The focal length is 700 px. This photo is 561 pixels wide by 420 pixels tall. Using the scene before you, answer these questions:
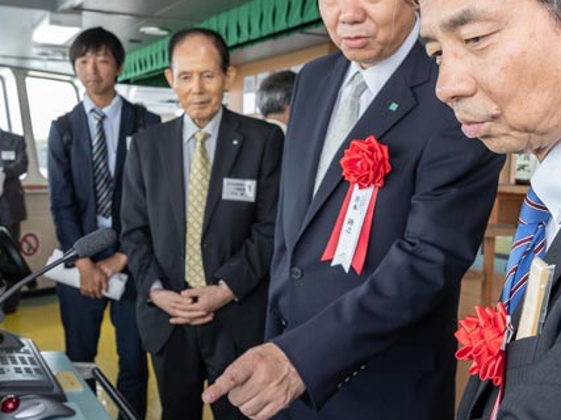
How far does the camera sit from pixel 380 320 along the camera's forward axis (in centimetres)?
132

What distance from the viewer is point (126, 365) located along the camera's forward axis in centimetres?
296

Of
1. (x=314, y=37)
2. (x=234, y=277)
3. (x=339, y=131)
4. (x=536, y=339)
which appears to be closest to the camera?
(x=536, y=339)

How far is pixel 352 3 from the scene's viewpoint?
4.65 ft

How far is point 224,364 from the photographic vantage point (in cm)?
228

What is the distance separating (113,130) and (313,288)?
1.95 meters

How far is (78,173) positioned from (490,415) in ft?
8.61

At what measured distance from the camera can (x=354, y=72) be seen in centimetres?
158

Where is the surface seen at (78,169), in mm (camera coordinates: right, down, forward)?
(-900, -177, 3111)

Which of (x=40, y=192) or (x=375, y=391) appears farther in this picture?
(x=40, y=192)

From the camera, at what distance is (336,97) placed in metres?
1.59

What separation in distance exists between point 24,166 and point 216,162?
17.4 ft

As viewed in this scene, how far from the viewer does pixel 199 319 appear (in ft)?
7.26

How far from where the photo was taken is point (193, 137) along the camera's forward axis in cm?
242

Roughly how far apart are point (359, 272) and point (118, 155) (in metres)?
1.95

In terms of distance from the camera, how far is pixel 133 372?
9.74 feet

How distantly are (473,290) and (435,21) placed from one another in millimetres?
3124

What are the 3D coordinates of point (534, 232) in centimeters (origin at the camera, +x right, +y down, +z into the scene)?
(31, 3, 86)

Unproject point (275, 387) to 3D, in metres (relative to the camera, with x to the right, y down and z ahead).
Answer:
(-0.01, 0.31, 1.21)

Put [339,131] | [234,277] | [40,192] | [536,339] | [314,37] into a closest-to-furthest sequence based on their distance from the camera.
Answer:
[536,339]
[339,131]
[234,277]
[314,37]
[40,192]

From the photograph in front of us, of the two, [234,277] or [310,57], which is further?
[310,57]

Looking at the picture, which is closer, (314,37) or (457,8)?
(457,8)

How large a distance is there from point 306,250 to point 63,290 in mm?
2065
